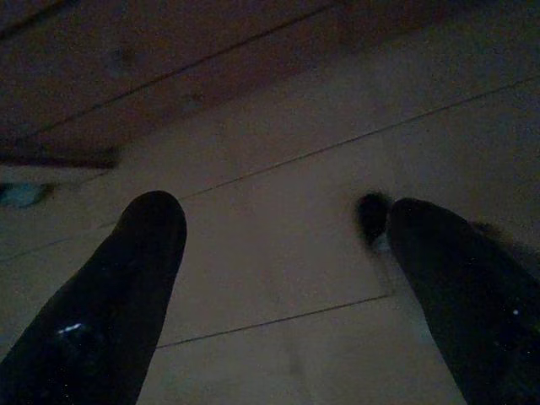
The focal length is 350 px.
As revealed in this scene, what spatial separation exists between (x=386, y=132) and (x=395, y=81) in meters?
0.088

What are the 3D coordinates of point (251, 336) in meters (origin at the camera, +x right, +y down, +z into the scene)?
(-0.044, 0.273, 0.693)

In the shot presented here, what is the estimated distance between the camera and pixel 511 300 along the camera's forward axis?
6.1cm

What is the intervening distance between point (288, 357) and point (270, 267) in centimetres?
18.3

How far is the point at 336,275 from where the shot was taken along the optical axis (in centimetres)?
64.3

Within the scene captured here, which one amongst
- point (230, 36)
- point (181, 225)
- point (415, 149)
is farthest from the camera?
point (415, 149)

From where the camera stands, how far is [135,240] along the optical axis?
74mm

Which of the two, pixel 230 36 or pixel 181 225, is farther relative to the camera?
pixel 230 36

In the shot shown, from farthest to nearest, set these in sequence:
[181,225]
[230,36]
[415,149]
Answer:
[415,149]
[230,36]
[181,225]

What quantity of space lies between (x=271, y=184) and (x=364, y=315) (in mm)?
301

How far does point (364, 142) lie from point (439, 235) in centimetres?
56.4

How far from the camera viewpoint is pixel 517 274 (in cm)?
6.3

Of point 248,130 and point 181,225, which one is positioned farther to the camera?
point 248,130

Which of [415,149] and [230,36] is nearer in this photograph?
[230,36]

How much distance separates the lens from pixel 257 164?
0.665 meters

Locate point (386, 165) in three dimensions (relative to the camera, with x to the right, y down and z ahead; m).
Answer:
(0.201, -0.062, 0.613)

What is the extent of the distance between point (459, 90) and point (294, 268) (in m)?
0.426

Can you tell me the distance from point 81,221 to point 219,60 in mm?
506

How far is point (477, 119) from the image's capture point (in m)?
0.577

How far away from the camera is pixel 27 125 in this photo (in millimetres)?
489

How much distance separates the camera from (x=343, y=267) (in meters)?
0.638

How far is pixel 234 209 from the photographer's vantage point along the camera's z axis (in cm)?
68.2

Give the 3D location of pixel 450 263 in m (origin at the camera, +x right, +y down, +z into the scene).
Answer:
(0.038, 0.013, 0.074)
